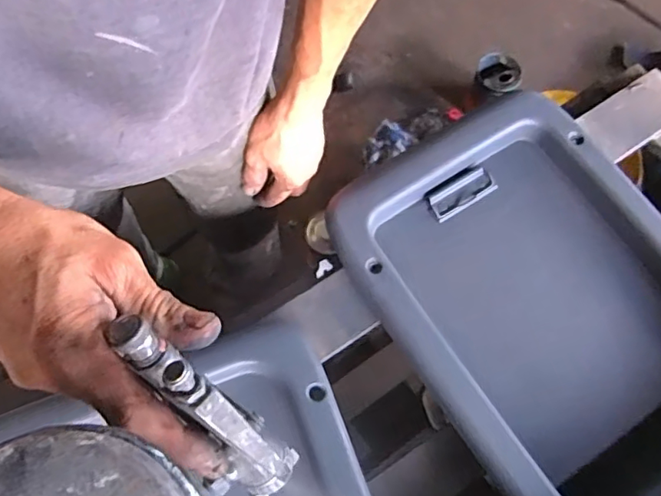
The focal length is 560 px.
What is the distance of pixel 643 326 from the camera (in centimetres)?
54.2

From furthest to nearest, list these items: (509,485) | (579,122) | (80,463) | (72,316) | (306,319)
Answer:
1. (579,122)
2. (306,319)
3. (509,485)
4. (72,316)
5. (80,463)

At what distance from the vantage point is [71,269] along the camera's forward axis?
23.0 centimetres

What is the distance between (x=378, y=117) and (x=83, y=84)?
1.200 m

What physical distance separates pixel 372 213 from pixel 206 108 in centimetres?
20.0

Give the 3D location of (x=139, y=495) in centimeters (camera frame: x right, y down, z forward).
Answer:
(-4.9, 6.4, 14.1)

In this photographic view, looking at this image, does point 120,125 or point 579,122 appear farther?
point 579,122

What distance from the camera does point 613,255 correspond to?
56.7 cm

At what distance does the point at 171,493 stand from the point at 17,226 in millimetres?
148

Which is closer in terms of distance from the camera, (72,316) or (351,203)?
(72,316)

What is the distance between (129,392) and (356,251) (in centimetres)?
33.5

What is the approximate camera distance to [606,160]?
22.70 inches

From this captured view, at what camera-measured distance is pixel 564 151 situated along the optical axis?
0.584 m

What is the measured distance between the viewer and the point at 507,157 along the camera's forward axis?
0.595 m

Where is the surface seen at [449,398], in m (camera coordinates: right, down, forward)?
(0.106, 0.134, 0.494)

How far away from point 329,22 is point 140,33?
7.77 inches

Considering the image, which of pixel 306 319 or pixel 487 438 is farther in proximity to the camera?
pixel 306 319

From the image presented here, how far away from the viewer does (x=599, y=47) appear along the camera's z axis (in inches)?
59.58

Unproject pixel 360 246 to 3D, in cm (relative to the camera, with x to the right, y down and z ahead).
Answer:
(2.9, 0.0, 53.8)

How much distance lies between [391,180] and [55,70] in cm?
33.4

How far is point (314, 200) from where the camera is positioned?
1.155m

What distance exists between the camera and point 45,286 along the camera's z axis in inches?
8.91

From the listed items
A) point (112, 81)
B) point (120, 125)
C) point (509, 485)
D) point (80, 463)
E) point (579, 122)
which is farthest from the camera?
point (579, 122)
